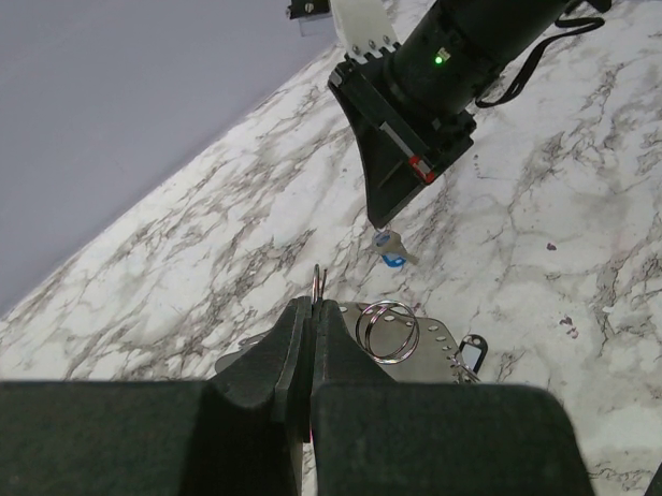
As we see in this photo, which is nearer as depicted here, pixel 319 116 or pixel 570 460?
pixel 570 460

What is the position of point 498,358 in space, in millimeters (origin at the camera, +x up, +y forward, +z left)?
(-92, 346, -139)

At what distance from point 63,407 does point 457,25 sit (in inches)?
9.90

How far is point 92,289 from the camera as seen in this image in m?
0.586

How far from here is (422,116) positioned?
26.8cm

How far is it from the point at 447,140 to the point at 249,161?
435mm

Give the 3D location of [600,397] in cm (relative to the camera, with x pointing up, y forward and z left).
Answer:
(-11.0, 30.3, -19.8)

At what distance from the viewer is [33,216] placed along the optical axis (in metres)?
0.610

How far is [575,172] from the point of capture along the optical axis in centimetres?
44.0

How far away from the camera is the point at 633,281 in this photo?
0.348 meters

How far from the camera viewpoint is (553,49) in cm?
58.7

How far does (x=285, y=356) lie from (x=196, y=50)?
2.303ft

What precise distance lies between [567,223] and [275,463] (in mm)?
420

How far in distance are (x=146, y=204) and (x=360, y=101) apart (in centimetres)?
51.4

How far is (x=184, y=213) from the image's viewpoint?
2.065 ft

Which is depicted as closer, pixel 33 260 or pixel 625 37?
pixel 625 37

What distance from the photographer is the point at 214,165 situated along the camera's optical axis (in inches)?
27.01

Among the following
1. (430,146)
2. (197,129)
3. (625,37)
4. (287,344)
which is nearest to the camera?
(287,344)

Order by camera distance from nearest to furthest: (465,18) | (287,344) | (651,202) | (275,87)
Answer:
(287,344), (465,18), (651,202), (275,87)

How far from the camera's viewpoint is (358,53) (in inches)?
10.88

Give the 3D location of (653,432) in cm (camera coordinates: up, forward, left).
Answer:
(-12.6, 28.0, -22.0)

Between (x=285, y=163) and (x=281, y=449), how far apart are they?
0.578 meters

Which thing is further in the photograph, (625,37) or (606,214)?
(625,37)
